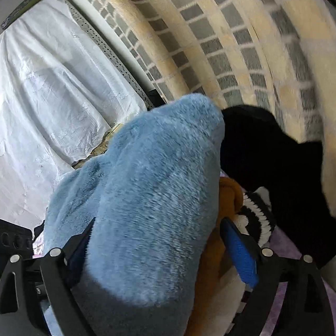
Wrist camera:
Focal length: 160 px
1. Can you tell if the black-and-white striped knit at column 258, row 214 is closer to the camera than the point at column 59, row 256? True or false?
false
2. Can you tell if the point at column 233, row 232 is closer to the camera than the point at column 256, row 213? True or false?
true
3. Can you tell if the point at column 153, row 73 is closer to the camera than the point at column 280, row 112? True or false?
false
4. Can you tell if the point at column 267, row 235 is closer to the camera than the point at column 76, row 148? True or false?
true
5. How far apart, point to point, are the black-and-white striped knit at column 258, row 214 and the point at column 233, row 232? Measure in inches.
4 in
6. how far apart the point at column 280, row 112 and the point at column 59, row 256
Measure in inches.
11 in
